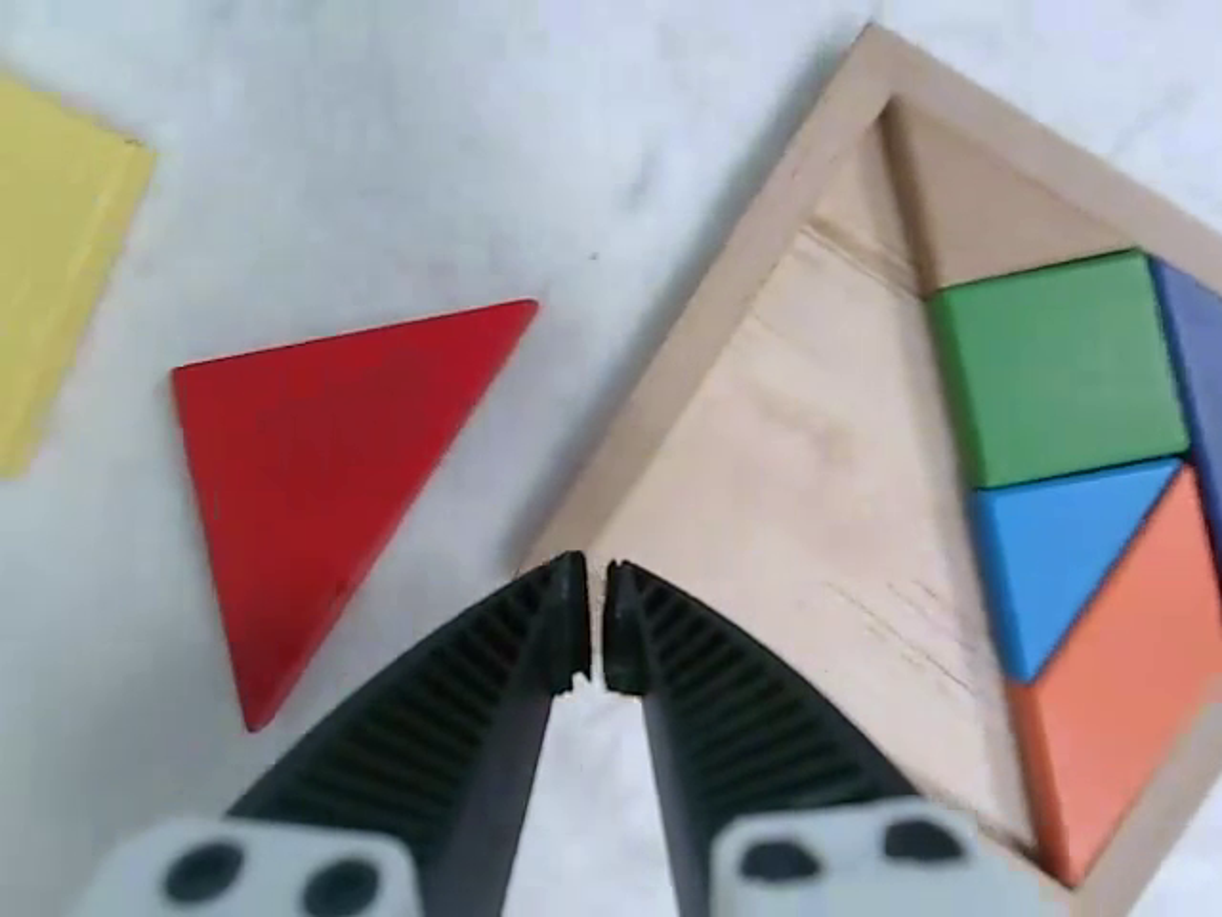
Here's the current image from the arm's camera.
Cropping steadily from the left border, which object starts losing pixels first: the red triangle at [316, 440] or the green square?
the red triangle
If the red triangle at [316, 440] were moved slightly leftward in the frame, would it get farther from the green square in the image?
yes
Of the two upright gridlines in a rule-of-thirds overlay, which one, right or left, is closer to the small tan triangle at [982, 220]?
right
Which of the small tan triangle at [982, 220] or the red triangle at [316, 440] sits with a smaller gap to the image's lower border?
the red triangle
